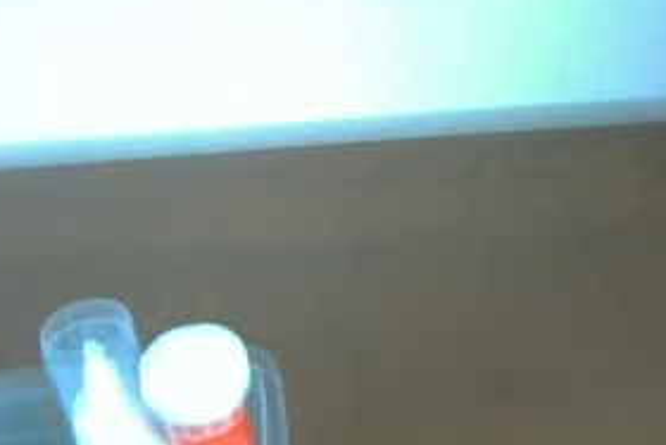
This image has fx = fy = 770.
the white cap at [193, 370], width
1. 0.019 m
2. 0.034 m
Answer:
2. 0.034 m
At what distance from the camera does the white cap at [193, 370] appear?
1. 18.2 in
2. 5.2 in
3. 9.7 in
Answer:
3. 9.7 in
